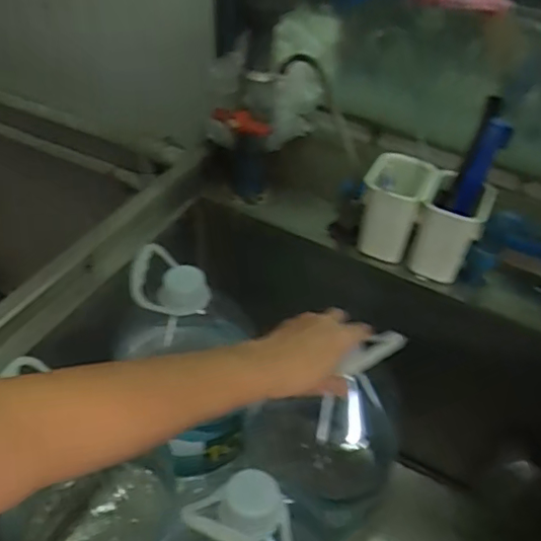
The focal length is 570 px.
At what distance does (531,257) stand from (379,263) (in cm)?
18.5

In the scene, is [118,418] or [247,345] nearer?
[118,418]

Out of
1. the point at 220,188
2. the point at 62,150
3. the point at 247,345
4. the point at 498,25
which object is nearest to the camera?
the point at 247,345

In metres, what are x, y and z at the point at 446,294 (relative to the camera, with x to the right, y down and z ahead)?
(0.222, 0.030, 0.718)

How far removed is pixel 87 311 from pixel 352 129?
1.405ft

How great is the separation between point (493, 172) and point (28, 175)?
3.177 feet

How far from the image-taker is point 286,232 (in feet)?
2.575

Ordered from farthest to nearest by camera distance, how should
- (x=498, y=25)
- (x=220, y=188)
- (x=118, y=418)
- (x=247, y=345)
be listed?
(x=498, y=25) → (x=220, y=188) → (x=247, y=345) → (x=118, y=418)

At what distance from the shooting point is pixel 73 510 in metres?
0.816

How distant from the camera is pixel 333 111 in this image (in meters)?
0.779

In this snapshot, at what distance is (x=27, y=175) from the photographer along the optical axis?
125.3 cm

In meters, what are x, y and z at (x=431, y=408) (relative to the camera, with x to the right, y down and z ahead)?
(0.239, 0.206, 0.847)

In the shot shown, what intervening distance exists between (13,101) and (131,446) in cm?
89.3

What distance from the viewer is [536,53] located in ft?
3.611

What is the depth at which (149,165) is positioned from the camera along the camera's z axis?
1070mm

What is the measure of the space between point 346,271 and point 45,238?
0.945m

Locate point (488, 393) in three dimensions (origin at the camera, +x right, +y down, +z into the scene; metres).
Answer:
(0.308, 0.174, 0.804)

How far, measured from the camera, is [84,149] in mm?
1090

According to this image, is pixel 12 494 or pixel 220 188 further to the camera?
pixel 220 188

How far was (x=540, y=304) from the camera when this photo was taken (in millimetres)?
698

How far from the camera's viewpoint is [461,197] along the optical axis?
670 millimetres

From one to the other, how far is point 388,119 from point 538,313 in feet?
1.037

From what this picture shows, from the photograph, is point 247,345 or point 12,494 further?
point 247,345
